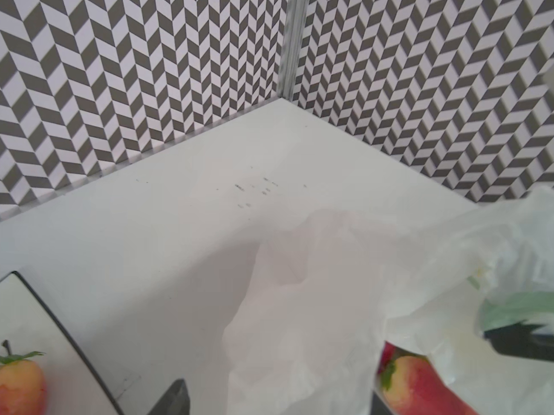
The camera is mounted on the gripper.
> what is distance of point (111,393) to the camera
9.8 inches
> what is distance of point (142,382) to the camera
10.2 inches
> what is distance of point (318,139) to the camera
24.6 inches
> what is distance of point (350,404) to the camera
2.8 inches
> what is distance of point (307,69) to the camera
28.1 inches
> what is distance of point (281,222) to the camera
17.4 inches
